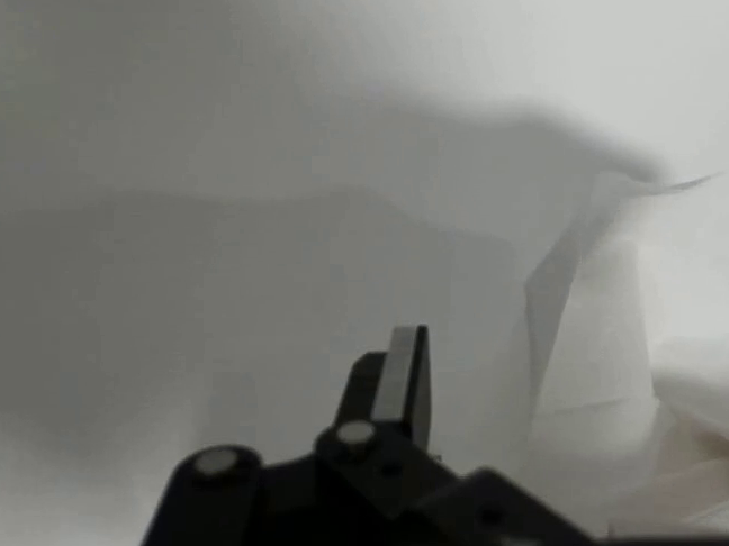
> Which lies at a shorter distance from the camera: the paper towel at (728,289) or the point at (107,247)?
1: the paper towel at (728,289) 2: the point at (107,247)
1
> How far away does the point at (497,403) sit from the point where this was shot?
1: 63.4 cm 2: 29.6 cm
2
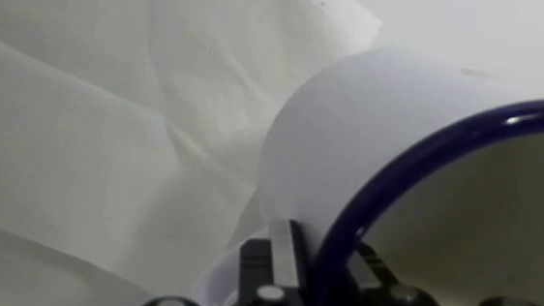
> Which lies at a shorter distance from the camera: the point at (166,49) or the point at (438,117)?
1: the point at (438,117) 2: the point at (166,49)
1
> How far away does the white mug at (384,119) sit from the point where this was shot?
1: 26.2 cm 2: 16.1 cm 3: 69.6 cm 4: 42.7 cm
2
